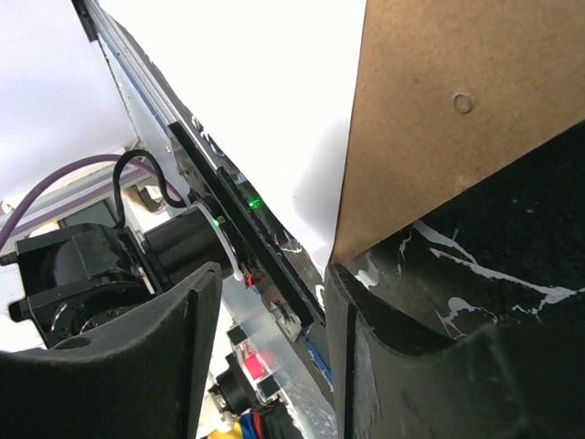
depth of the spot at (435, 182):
8.6 cm
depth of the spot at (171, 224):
29.6 cm
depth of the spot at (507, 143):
6.6 cm
